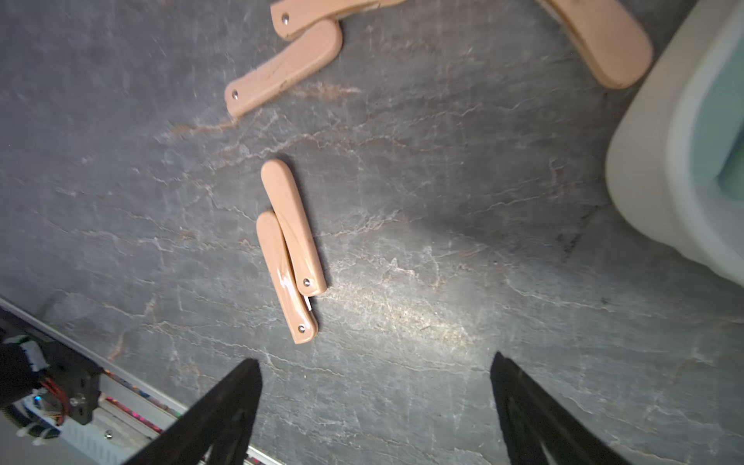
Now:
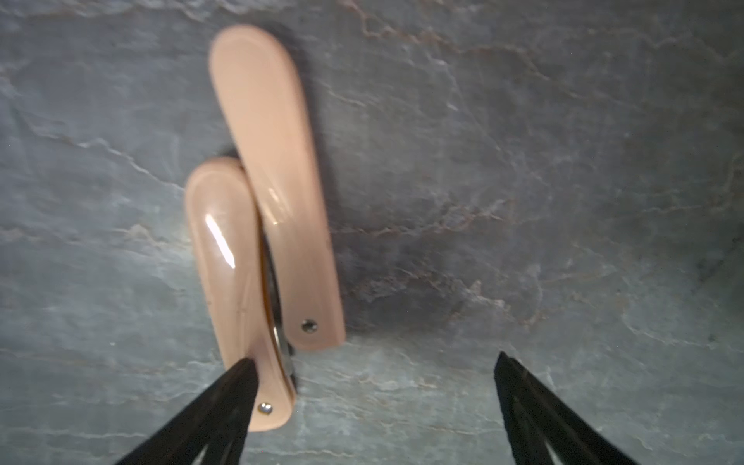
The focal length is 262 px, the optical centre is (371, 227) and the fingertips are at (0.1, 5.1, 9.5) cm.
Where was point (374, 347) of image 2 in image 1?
[344, 300]
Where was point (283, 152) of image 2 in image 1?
[287, 205]
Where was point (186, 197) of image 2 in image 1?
[257, 228]
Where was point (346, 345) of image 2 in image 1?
[330, 298]
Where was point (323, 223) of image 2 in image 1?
[308, 232]
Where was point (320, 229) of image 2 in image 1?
[305, 234]
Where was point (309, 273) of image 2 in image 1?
[303, 255]
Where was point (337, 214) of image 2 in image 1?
[317, 227]
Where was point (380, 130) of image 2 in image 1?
[330, 185]
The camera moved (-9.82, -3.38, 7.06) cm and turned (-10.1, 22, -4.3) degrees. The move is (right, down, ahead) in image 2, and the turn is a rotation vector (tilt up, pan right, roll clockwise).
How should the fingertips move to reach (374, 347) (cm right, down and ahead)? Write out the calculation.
Same point in image 1: (344, 300)
Lens distortion: small
Corrected for the turn = (344, 300) rotated by (10.1, -22, 4.3) degrees = (231, 251)
Shift in x = 231 - 374 = -143 px
Pixels from centre = 231 - 371 = -140 px
Depth = (focal length * move right - pixels from centre * move ahead) / shift = (262 * (-9.82) - (-140) * 7.06) / (-143) = (-2572.84 - (-988.4)) / (-143) = -1584.44 / (-143) = 11.1 cm
Right of the camera: about 0.1 cm
Down from the camera: about 4.7 cm
Offset = (right, down, depth) - fingertips = (0.1, 4.7, 11.1) - (0.1, 5.1, 9.5) = (0.0, -0.4, 1.6) cm
Between the fingers? maybe
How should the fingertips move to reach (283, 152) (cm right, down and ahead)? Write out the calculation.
Same point in image 1: (287, 205)
Lens distortion: small
Corrected for the turn = (287, 205) rotated by (10.1, -22, 4.3) degrees = (151, 133)
Shift in x = 151 - 283 = -132 px
Pixels from centre = 151 - 371 = -220 px
Depth = (focal length * move right - pixels from centre * move ahead) / shift = (262 * (-9.82) - (-220) * 7.06) / (-132) = (-2572.84 - (-1553.2)) / (-132) = -1019.64 / (-132) = 7.7 cm
Right of the camera = (x - centre x) * depth / focal length = (283 - 371) * 7.7 / 262 = -2.6 cm
Down from the camera = (y - centre y) * depth / focal length = (152 - 227) * 7.7 / 262 = -2.2 cm
Offset = (right, down, depth) - fingertips = (-2.6, -2.2, 7.7) - (0.1, 5.1, 9.5) = (-2.7, -7.3, -1.8) cm
Between the fingers? no
